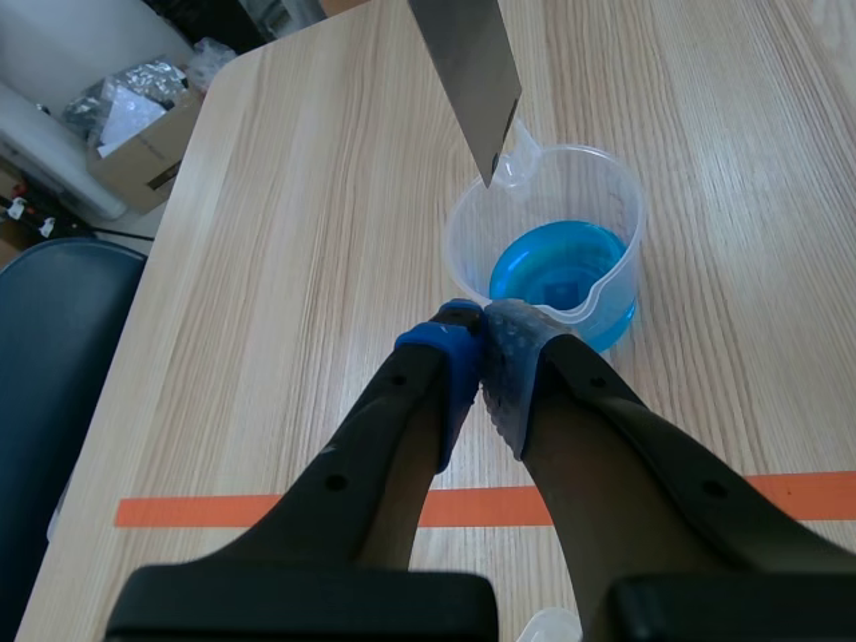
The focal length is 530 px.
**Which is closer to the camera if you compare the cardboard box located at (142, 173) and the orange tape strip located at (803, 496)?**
Comparing the cardboard box located at (142, 173) with the orange tape strip located at (803, 496), the nearer to the camera is the orange tape strip.

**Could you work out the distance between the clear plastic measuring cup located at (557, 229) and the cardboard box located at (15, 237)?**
The 3D distance between the clear plastic measuring cup located at (557, 229) and the cardboard box located at (15, 237) comes to 212.1 centimeters.

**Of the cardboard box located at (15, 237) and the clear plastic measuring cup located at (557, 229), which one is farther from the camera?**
Of the clear plastic measuring cup located at (557, 229) and the cardboard box located at (15, 237), the more distant from the viewpoint is the cardboard box.

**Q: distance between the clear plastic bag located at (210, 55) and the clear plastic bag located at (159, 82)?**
As the crow flies, the clear plastic bag located at (210, 55) to the clear plastic bag located at (159, 82) is 22.7 centimeters.

